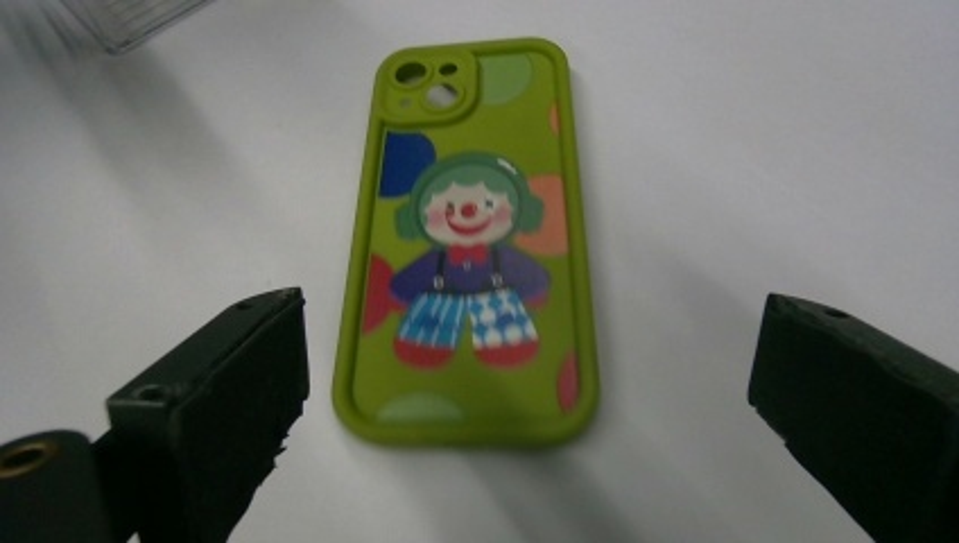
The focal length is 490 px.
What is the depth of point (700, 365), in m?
0.144
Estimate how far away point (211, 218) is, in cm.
19.1
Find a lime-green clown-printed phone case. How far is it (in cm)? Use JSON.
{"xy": [467, 351], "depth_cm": 14.2}
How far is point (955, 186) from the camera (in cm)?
15.7
